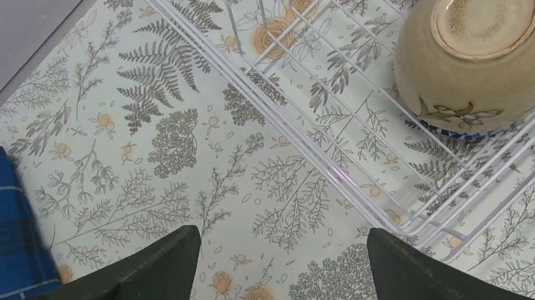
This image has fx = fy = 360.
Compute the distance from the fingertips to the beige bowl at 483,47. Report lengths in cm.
approximately 17.4cm
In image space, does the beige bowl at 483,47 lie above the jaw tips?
yes
